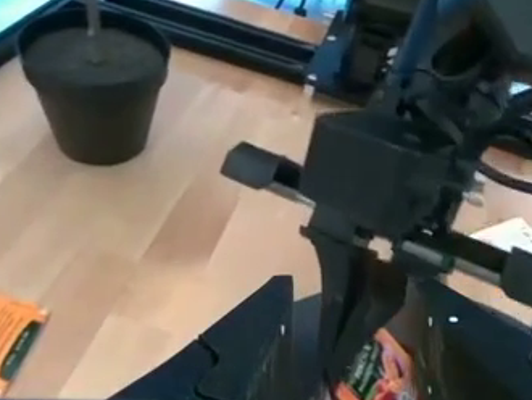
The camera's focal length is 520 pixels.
(1) To get the tool pointing straight at the red-and-white sachet @ [379, 379], which way do I go and by how much? Use a full sentence.
Solution: Depth aside, aligning with the red-and-white sachet @ [379, 379] needs a move of 4.8 cm to the right and 16.6 cm down.
(2) In the approach direction, what's the distance between the fingertips and the red-and-white sachet @ [379, 379]? Use a full sentence.
Solution: The fingertips would come level with the red-and-white sachet @ [379, 379] after a forward move of 18.8 cm.
